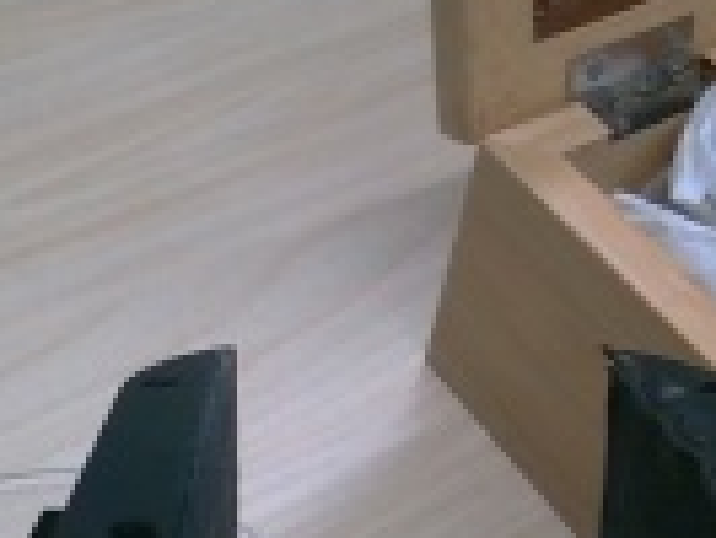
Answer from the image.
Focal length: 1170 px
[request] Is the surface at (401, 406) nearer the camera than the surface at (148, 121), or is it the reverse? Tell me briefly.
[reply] The nearer one is the surface at (401, 406).
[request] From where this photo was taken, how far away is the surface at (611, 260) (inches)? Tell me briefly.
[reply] Depth: 9.1 inches.
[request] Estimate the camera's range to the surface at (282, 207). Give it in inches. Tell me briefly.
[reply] Roughly 13.4 inches.
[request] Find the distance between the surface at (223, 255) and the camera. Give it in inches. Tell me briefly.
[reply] I'd say 12.8 inches.
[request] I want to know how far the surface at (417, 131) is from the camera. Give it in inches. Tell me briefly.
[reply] It's 14.6 inches away.
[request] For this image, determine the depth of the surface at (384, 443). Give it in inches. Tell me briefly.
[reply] Around 11.3 inches.
